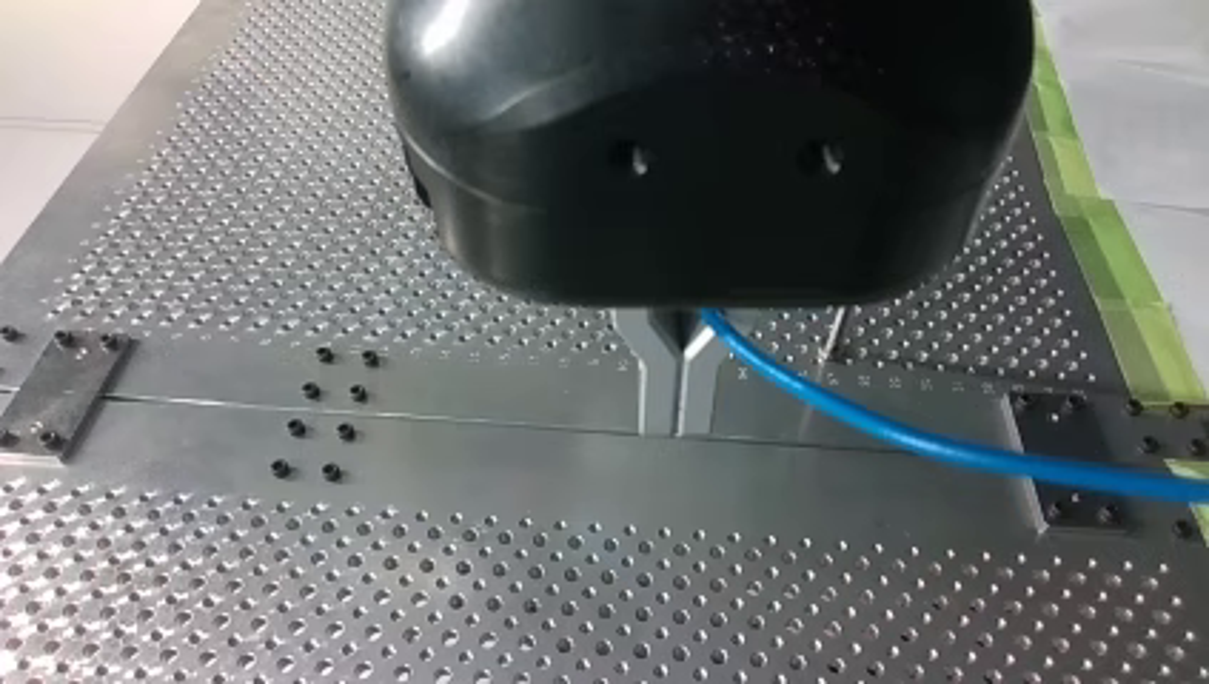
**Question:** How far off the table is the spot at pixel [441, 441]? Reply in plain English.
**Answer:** It's 0cm up.

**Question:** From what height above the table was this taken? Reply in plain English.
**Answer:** It's 44cm up.

